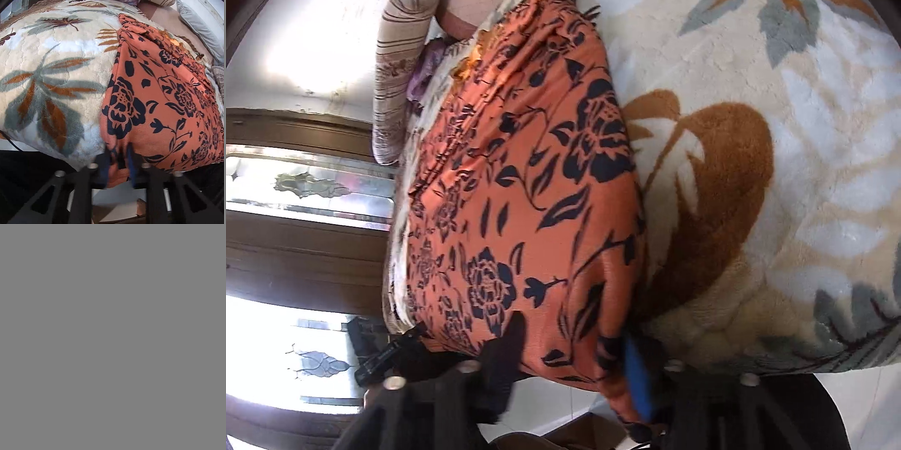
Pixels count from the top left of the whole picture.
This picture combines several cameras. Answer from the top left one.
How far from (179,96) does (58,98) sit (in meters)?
0.191

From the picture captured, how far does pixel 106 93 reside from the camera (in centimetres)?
11.4

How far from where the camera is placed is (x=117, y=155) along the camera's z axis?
3.94 inches

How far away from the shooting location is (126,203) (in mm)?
404

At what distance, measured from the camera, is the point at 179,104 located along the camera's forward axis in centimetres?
15.6

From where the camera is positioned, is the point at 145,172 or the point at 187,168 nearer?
the point at 145,172

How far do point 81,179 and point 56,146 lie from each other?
2.29 inches

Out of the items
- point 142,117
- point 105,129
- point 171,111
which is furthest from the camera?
point 171,111

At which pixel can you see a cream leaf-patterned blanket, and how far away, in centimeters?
(40,77), 10.0 centimeters

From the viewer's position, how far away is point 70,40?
0.435 ft

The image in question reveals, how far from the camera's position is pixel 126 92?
12.0cm

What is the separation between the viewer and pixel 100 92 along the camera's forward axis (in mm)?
118

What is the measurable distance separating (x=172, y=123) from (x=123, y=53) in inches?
5.05

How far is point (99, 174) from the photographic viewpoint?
0.230 feet

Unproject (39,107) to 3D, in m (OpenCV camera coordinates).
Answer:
(-0.078, -0.006, 0.094)

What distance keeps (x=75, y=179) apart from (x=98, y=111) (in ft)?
0.234

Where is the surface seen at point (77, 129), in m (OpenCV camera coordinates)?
(-0.036, 0.017, 0.105)

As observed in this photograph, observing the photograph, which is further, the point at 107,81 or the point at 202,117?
the point at 202,117
